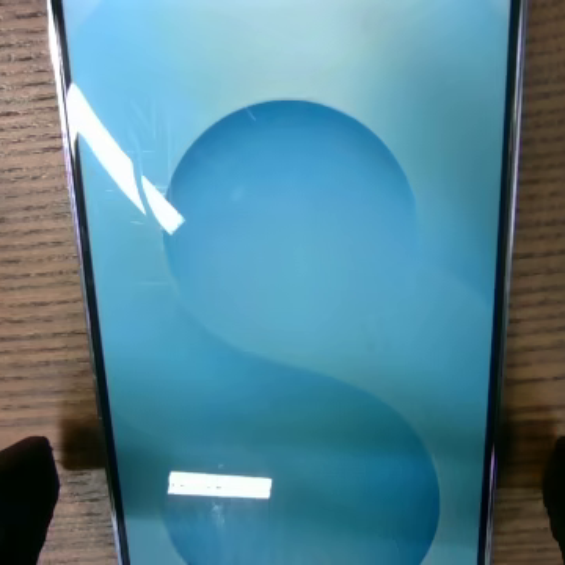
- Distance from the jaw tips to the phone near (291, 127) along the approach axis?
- 0.015 m
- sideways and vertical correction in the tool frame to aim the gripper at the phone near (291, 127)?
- 0.002 m to the left; 0.058 m up
